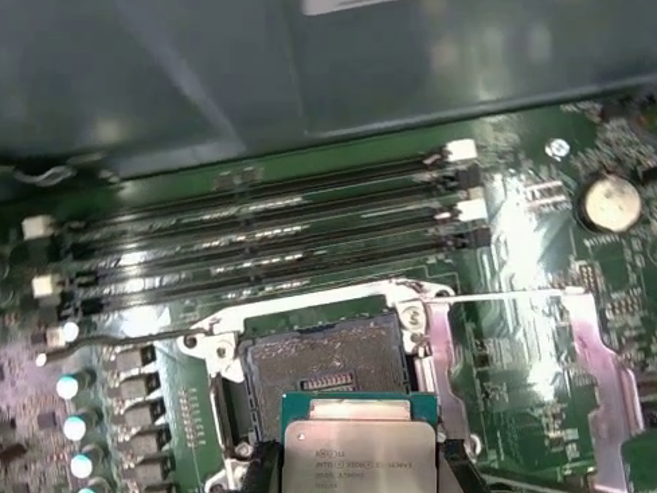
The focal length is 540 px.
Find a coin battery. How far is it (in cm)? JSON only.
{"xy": [607, 202], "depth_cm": 19.1}
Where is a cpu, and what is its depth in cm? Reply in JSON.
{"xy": [359, 485], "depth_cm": 15.0}
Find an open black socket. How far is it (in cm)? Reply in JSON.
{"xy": [323, 359], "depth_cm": 19.4}
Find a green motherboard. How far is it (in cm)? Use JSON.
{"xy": [517, 328], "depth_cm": 19.7}
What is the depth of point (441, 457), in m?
0.14
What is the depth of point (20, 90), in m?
0.11
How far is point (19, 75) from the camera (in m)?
0.10
